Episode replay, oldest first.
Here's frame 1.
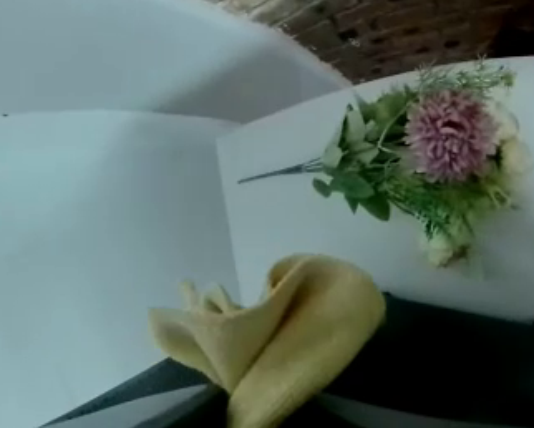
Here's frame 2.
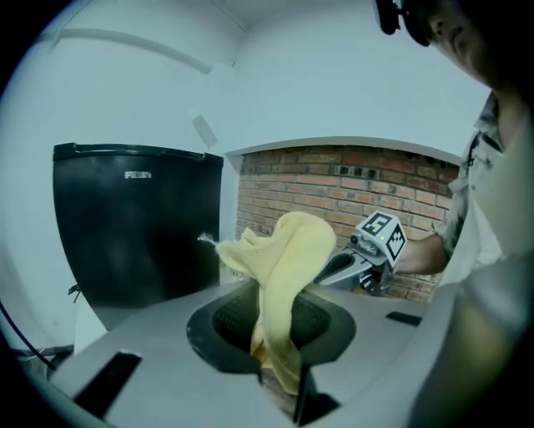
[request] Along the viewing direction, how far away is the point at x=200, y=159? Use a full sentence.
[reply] The scene depth at the point at x=200, y=159 is 11 in.
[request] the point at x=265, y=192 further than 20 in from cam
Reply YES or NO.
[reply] YES
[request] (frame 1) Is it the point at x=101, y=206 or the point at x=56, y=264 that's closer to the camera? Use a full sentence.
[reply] Of the point at x=101, y=206 and the point at x=56, y=264, the one in front from the camera's view is the point at x=56, y=264.
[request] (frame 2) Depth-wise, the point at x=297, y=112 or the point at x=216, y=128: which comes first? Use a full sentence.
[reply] Of the point at x=297, y=112 and the point at x=216, y=128, the lower depth value goes to the point at x=297, y=112.
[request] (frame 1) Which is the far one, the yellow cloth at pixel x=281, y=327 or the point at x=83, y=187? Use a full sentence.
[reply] Of the yellow cloth at pixel x=281, y=327 and the point at x=83, y=187, the camera is farther from the point at x=83, y=187.
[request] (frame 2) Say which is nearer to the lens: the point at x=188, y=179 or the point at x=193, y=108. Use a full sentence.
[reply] Measured from the camera, the closer of the point at x=188, y=179 and the point at x=193, y=108 is the point at x=188, y=179.
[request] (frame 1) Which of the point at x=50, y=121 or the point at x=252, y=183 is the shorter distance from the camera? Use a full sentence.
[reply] Of the point at x=252, y=183 and the point at x=50, y=121, the one nearer the lens is the point at x=50, y=121.
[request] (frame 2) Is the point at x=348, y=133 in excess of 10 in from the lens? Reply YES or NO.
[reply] YES
